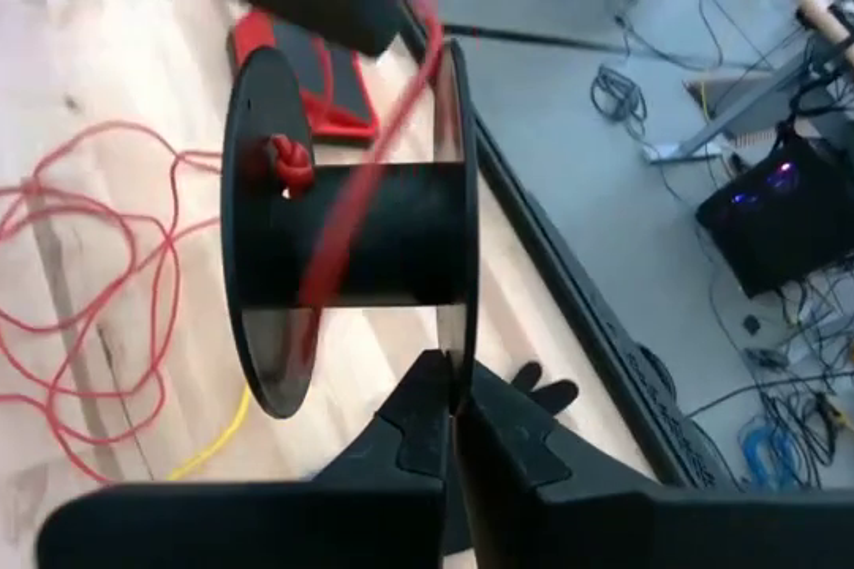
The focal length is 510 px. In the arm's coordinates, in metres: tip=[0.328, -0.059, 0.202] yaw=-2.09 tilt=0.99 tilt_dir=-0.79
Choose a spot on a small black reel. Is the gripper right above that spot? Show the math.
Small black reel: at (411, 266)
Where the gripper would land: (270, 520)
Offset right in the picture: about -0.016 m, after correcting for the viewing angle (in raw pixels, the point is right of the landing spot)
Offset up in the picture: about 0.013 m
Picture right, in the arm's axes = (cos(yaw), sin(yaw)) = (cos(-2.09), sin(-2.09)) = (-0.496, -0.868)
Picture up, in the arm's axes = (-sin(yaw), cos(yaw)) = (0.868, -0.496)
Move = offset right * picture right + offset up * picture up = -0.016 * (-0.496, -0.868) + 0.013 * (0.868, -0.496) = (0.019, 0.007) m
Goal = tip + move = (0.328, -0.059) + (0.019, 0.007) = (0.347, -0.052) m
Distance to move = sqrt(0.019^2 + 0.007^2) = 0.02025 m
Lined up (within 0.02 m)? 0.02025 >= 0.02, so no
